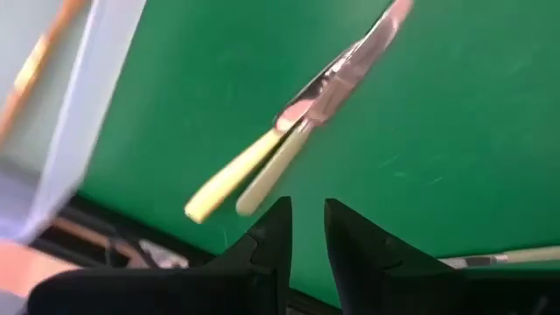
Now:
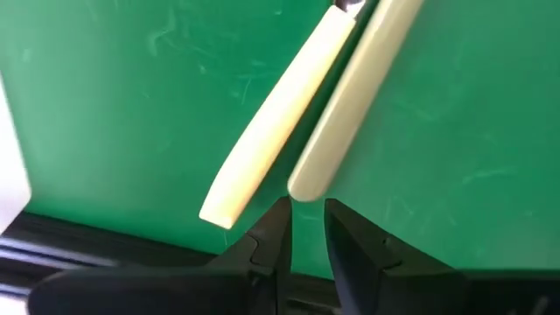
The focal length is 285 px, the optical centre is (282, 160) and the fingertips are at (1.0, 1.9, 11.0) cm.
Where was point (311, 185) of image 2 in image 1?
[250, 209]
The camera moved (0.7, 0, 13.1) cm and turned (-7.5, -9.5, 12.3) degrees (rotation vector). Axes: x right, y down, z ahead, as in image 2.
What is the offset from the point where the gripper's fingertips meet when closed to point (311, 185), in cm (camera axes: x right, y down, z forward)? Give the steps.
Match in image 1: (250, 209)
Lens distortion: small, but there's too little parallax to triangulate reliably
Depth ≈ 13.6 cm
Right of the camera = (x - centre x) × depth / focal length = (311 - 282) × 13.6 / 285 = 1.4 cm
Down from the camera = (y - centre y) × depth / focal length = (185 - 160) × 13.6 / 285 = 1.2 cm
From the fingertips = (right, down, depth) - fingertips = (1.4, 1.2, 13.6) - (1.0, 1.9, 11.0) = (0.4, -0.7, 2.6) cm
If I closed now, would that point be between the fingertips? no
